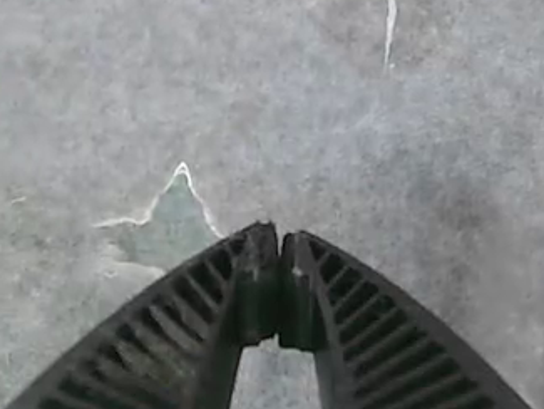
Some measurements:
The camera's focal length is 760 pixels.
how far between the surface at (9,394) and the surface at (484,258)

It comes to 0.11 meters.

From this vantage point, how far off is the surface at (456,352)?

Maybe 0.10 meters.

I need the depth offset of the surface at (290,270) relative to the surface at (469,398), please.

The surface at (290,270) is farther by 0.03 meters.

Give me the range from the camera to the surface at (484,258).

Depth: 0.17 meters.

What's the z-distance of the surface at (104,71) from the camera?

Roughly 0.20 meters from the viewpoint.

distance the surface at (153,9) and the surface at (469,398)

My estimate is 0.14 meters.

